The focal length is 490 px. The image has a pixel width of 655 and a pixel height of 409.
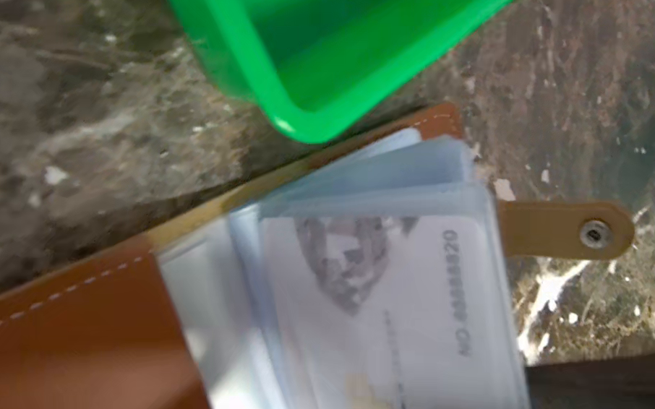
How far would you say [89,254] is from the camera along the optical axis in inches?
4.32

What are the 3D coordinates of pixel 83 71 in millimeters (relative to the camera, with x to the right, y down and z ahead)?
(-50, -26, 106)

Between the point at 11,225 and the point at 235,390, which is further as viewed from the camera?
the point at 235,390

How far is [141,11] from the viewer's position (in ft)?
0.36

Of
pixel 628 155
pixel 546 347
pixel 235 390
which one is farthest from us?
pixel 628 155

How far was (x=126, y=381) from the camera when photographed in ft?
0.37

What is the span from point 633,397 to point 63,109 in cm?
13.0

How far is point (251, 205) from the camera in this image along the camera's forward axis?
12.4 centimetres

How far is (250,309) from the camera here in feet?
0.42

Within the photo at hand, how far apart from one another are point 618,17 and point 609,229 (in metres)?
0.15

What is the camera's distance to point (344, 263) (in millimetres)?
105

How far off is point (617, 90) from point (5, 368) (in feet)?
0.85

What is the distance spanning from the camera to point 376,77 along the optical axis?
9.7cm

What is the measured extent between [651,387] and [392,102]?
0.320ft

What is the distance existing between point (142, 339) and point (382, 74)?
7.5 cm

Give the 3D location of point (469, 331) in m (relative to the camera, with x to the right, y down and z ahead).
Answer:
(0.028, 0.023, 0.094)

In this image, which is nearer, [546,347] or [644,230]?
[546,347]

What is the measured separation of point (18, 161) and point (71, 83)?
0.057 feet

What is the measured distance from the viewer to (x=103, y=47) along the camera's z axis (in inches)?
4.22

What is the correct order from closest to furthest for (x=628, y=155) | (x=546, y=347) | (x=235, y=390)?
(x=235, y=390) → (x=546, y=347) → (x=628, y=155)

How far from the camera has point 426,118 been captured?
157 mm

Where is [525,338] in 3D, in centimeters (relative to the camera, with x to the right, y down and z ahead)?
(8.3, 5.2, 19.9)

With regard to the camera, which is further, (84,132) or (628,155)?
(628,155)
